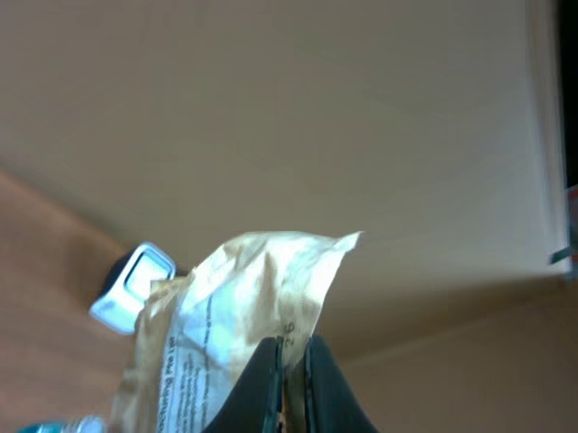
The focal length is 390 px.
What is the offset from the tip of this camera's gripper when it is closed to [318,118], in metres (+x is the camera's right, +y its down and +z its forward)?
(0.045, -0.184, 0.504)

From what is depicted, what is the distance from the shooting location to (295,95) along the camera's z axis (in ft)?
1.866

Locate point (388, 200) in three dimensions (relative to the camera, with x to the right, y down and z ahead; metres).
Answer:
(0.190, -0.031, 0.743)

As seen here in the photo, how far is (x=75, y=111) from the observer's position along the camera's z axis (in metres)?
0.559

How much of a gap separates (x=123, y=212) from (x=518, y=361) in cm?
101.1

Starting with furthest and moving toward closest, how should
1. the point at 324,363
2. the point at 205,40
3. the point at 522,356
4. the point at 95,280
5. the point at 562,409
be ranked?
the point at 522,356 → the point at 562,409 → the point at 95,280 → the point at 205,40 → the point at 324,363

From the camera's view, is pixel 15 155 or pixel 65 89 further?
pixel 15 155

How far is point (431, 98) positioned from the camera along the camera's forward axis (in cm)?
58.7

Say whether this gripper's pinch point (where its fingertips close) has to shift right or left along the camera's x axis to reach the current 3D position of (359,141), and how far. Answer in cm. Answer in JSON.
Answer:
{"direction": "right", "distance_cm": 11.5}

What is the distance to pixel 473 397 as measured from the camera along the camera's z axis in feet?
3.277

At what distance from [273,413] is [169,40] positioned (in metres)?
0.522

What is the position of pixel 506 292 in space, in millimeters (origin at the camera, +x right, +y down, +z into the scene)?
(590, 208, 1043)

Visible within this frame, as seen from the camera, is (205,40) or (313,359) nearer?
(313,359)

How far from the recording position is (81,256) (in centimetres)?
66.1

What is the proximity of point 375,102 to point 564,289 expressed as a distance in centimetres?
83.4

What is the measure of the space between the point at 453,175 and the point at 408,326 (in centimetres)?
58.1

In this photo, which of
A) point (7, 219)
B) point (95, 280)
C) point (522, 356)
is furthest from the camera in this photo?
point (522, 356)

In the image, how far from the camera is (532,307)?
103.9 centimetres

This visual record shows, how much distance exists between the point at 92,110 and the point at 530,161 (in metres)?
0.736

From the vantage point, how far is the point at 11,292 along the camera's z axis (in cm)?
54.0

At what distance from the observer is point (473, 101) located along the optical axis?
1.964ft

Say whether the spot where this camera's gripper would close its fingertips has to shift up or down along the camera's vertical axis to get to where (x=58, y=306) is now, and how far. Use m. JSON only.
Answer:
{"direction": "down", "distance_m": 0.101}

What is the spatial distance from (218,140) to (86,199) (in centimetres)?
26.7

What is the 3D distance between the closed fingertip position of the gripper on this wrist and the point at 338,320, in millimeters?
1010

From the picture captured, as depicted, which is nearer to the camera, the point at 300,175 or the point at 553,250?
the point at 300,175

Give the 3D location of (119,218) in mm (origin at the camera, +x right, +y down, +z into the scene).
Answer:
(-311, 3, 722)

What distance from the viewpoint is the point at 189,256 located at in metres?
0.821
